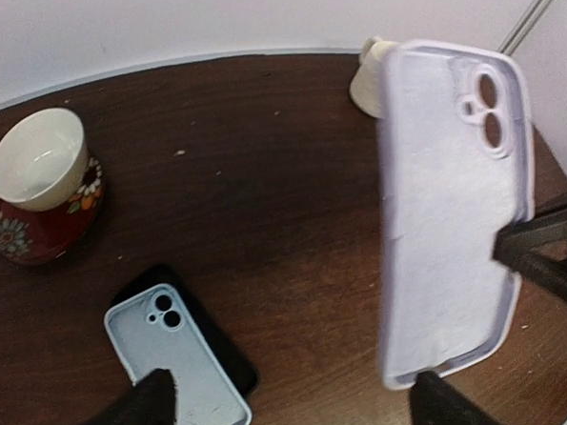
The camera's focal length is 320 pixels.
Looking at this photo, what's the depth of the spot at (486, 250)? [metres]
Its depth is about 0.136 metres.

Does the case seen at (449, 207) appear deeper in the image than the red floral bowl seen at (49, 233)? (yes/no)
No.

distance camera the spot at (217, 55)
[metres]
The spot at (217, 55) sits about 0.464 metres away.

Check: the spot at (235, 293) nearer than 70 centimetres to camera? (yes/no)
Yes.

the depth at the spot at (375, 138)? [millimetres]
429 millimetres.

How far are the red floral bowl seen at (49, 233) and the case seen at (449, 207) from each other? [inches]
I'd say 14.3 inches.

